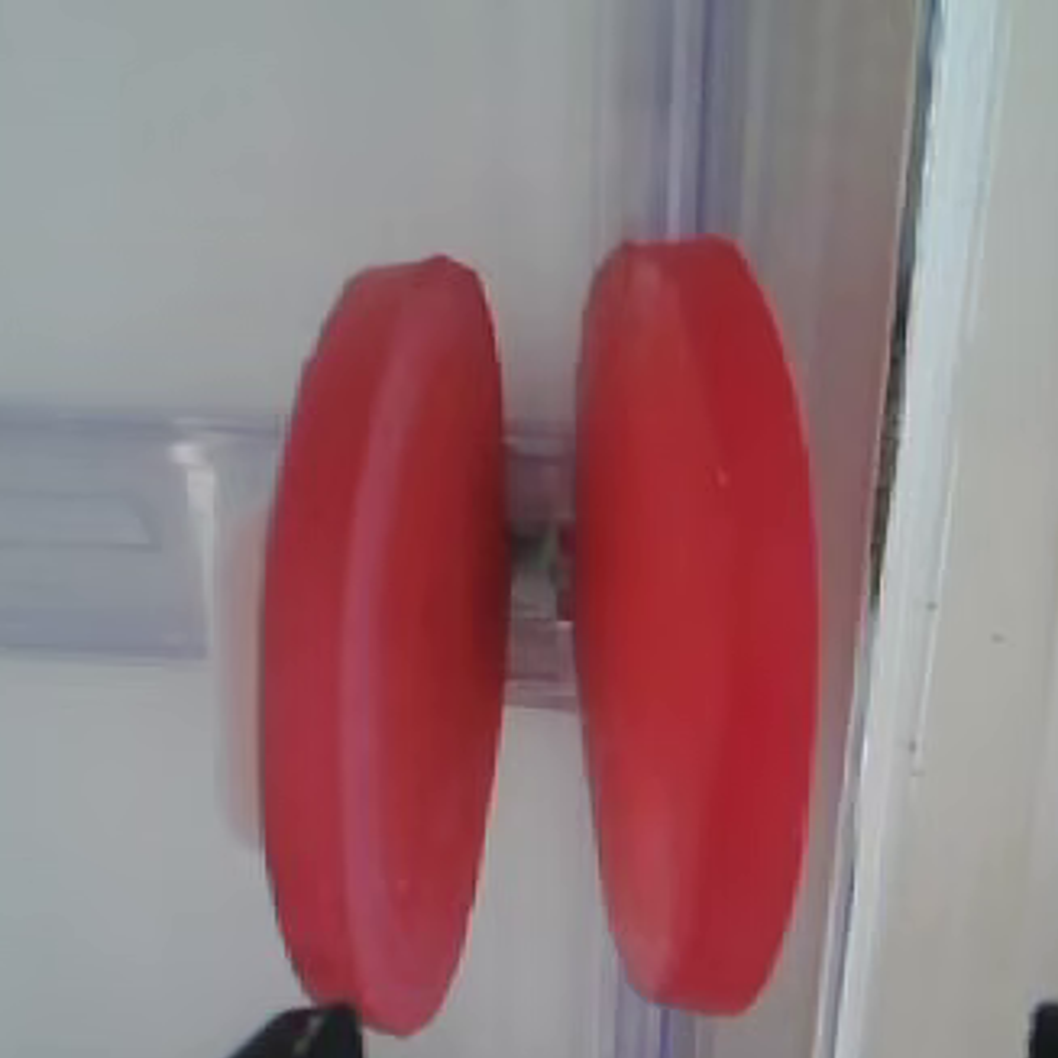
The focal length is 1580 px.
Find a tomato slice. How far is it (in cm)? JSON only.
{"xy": [389, 525], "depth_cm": 13.3}
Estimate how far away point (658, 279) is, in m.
0.145
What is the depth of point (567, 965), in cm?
23.6
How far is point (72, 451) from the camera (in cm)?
21.1
